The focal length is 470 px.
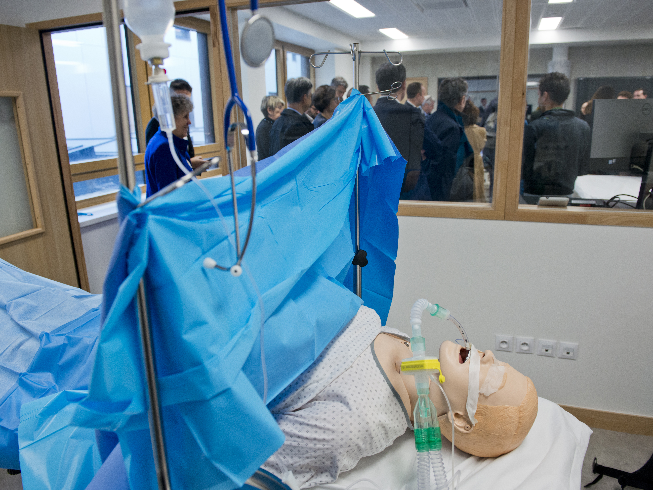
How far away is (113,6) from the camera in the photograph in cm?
61

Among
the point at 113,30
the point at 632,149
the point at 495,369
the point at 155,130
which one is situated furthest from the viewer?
the point at 155,130

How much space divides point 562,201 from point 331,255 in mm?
1250

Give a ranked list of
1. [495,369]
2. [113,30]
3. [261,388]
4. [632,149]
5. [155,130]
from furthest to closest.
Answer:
1. [155,130]
2. [632,149]
3. [495,369]
4. [261,388]
5. [113,30]

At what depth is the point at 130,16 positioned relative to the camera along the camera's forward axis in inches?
24.9

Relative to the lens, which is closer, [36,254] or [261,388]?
[261,388]

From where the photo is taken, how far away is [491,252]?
217cm

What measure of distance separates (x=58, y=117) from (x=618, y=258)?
3.14m

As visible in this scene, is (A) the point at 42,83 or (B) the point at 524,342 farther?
(A) the point at 42,83

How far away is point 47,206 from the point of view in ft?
9.16

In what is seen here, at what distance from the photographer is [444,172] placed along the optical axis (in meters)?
2.31

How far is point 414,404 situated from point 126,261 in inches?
37.4

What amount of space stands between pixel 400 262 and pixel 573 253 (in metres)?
0.77

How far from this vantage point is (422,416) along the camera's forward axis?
1.16 m

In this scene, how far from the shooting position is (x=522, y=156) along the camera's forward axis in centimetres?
211

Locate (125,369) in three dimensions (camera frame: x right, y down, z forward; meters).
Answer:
(-0.31, 0.19, 0.71)

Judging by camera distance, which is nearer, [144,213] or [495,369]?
[144,213]

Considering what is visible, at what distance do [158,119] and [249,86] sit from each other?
288 cm

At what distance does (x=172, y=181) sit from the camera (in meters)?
2.46

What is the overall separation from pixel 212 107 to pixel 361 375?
329 centimetres

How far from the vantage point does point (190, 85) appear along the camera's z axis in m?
3.04

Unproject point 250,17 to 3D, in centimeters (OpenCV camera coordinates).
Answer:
(-12, -35, 72)

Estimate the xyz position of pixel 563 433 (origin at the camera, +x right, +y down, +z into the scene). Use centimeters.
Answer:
(66, 52, 130)
